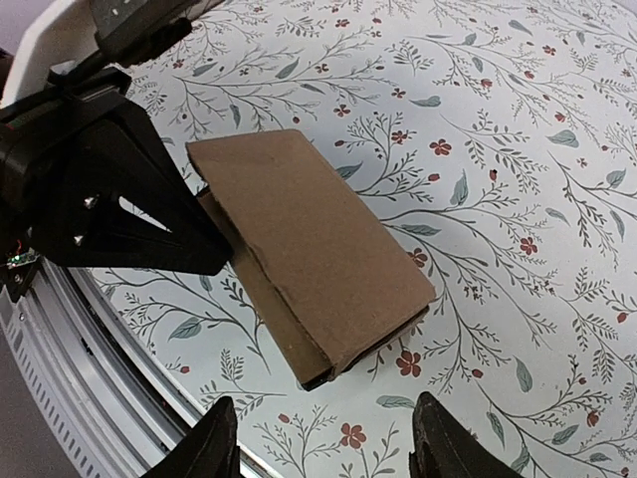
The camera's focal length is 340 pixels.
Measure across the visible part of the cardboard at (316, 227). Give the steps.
Physical size ≈ 6.4 cm
Endpoints: (238, 275), (361, 201)
Size in the image = sqrt((361 - 238)^2 + (275 - 201)^2) = 144 px
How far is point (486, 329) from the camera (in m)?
0.21
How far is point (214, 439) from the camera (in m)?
0.07
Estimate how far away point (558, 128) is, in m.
0.24
